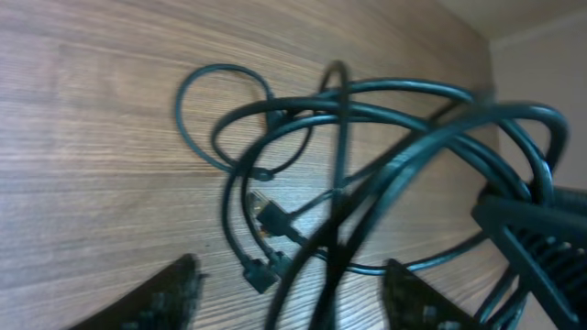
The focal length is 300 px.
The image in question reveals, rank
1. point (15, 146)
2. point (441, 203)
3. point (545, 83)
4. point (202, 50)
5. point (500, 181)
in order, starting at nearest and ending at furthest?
point (500, 181) < point (15, 146) < point (202, 50) < point (441, 203) < point (545, 83)

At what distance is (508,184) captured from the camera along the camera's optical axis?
0.137m

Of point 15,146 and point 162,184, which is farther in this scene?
point 162,184

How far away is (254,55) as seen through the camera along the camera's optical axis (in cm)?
34.4

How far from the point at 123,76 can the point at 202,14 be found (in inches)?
4.30

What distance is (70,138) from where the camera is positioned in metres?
0.231

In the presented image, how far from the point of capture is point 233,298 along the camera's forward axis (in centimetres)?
30.1

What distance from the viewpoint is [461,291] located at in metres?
0.607

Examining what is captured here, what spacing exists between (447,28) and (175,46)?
2.068 feet

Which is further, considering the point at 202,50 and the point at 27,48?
the point at 202,50

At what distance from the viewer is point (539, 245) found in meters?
0.136

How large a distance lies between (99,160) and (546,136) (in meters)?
0.933

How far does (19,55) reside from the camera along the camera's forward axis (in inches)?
8.57

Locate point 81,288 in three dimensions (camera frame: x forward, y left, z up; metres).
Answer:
(0.227, 0.164, -0.095)

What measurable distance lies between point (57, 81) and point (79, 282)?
0.517 feet

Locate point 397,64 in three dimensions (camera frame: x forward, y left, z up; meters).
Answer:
(0.530, -0.186, 0.181)

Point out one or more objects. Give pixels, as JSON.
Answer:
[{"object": "cables", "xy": [366, 196]}]

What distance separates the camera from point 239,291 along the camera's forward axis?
30.6cm
